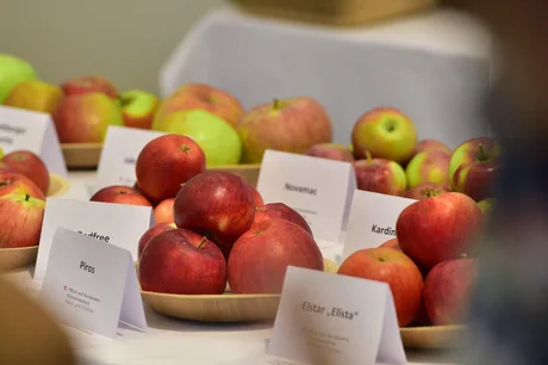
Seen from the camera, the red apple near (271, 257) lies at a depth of 1171 mm.
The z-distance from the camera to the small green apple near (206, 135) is 1570 mm.
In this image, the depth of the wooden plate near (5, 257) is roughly 1287 mm.
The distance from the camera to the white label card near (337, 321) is 1086 mm.
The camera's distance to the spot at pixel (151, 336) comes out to 1167 mm.
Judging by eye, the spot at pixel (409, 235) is 1171 mm from the camera.
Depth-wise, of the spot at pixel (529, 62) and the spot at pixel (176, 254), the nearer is the spot at pixel (529, 62).
